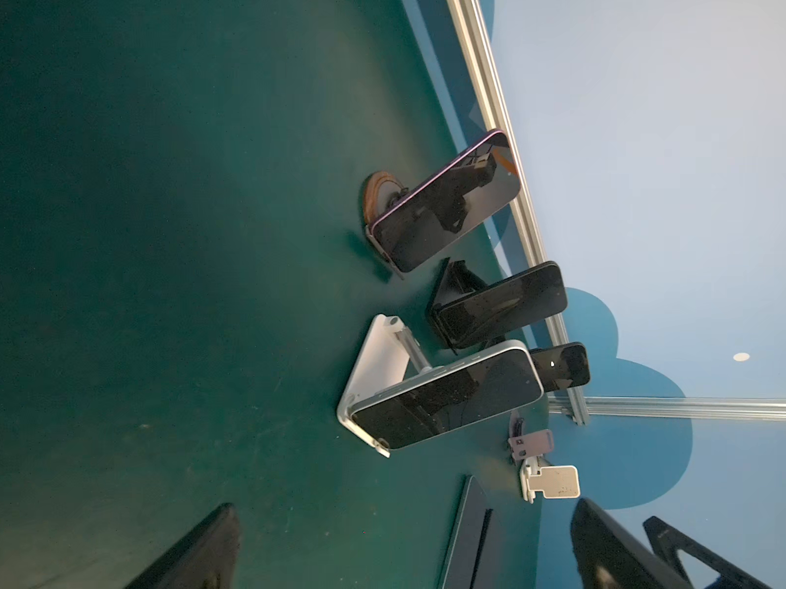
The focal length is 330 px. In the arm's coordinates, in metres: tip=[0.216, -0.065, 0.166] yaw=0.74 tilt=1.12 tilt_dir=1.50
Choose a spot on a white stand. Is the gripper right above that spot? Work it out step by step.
White stand: pixel (391, 346)
Going straight down, the gripper lands at: (173, 447)
Error right in the image ≈ 0.175 m
Error up in the image ≈ 0.065 m
Image right, in the arm's axes = (cos(yaw), sin(yaw)) = (cos(0.74), sin(0.74)) = (0.738, 0.674)
Image up, in the arm's axes = (-sin(yaw), cos(yaw)) = (-0.674, 0.738)
Move = error right · image right + error up · image up = 0.175 · (0.738, 0.674) + 0.065 · (-0.674, 0.738) = (0.085, 0.166) m
Goal = tip + move = (0.216, -0.065) + (0.085, 0.166) = (0.301, 0.101) m
Length of the move = √(0.085² + 0.166²) = 0.186 m
Lined up (within 0.02 m)? 0.186 ≥ 0.02, so no
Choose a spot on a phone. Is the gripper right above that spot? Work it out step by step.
Phone: pixel (476, 185)
Going straight down, the gripper lands at: (173, 447)
Error right in the image ≈ 0.173 m
Error up in the image ≈ 0.195 m
Image right, in the arm's axes = (cos(yaw), sin(yaw)) = (cos(0.74), sin(0.74)) = (0.738, 0.674)
Image up, in the arm's axes = (-sin(yaw), cos(yaw)) = (-0.674, 0.738)
Move = error right · image right + error up · image up = 0.173 · (0.738, 0.674) + 0.195 · (-0.674, 0.738) = (-0.004, 0.261) m
Goal = tip + move = (0.216, -0.065) + (-0.004, 0.261) = (0.212, 0.196) m
Length of the move = √((-0.004)² + 0.261²) = 0.261 m
Lined up (within 0.02 m)? 0.261 ≥ 0.02, so no
